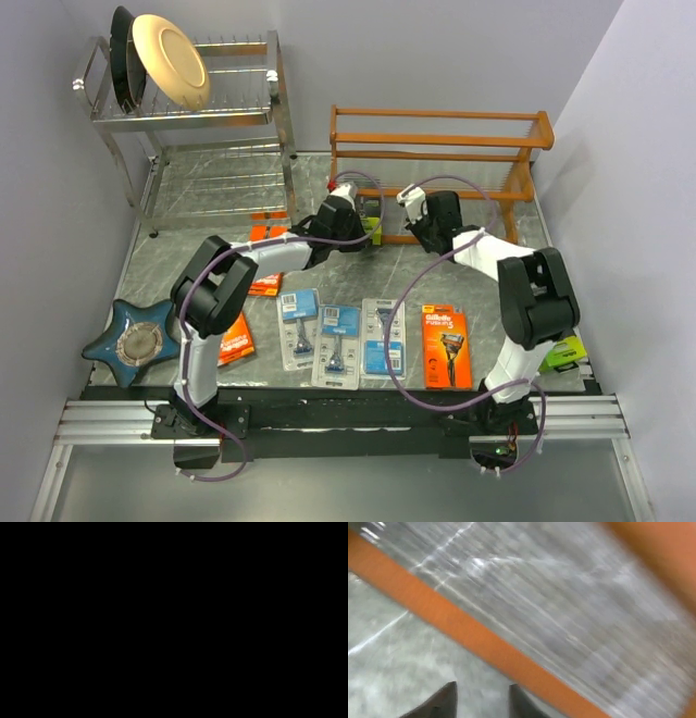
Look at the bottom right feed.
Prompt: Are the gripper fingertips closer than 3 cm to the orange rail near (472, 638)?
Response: no

